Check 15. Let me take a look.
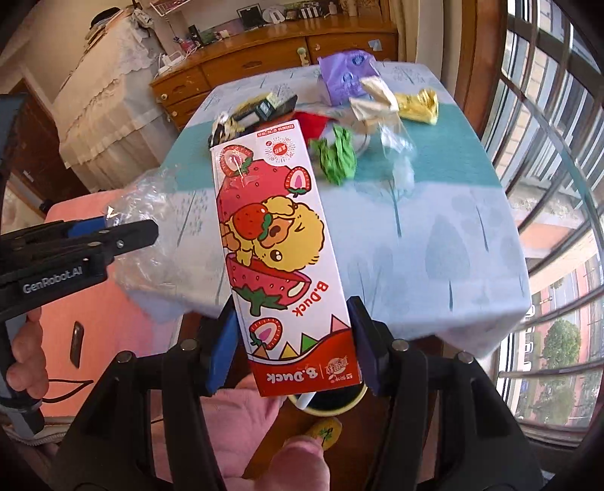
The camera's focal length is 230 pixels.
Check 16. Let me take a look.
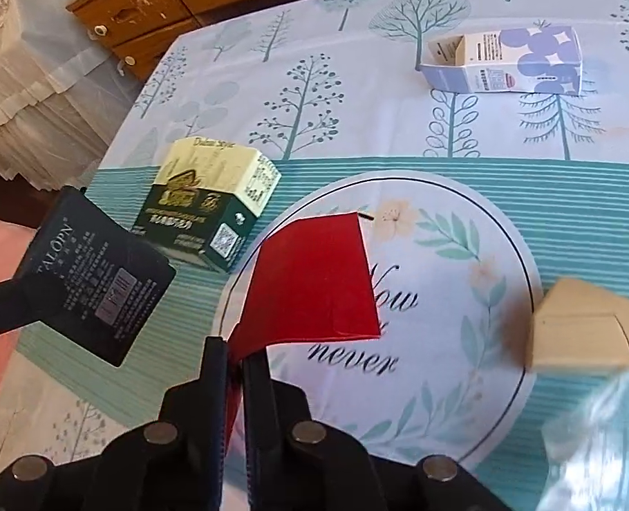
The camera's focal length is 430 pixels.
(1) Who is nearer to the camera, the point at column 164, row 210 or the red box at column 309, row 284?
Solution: the red box at column 309, row 284
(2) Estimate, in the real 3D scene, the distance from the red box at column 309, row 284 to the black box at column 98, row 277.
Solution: roughly 0.104 m
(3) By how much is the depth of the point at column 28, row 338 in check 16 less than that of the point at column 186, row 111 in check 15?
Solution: 0.652 m
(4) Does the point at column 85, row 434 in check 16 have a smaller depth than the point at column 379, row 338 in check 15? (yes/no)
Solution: no
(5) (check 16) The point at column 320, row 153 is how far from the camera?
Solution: roughly 0.309 m
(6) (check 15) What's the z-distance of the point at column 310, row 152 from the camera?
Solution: roughly 0.330 m
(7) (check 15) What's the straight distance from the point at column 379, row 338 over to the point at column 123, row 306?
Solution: roughly 0.643 m
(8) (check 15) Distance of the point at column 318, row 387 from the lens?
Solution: roughly 0.087 m
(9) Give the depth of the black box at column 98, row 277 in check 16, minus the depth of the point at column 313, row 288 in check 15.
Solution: 0.081 m
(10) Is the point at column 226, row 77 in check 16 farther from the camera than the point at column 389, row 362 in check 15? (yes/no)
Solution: yes
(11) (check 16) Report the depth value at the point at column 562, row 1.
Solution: roughly 0.276 m
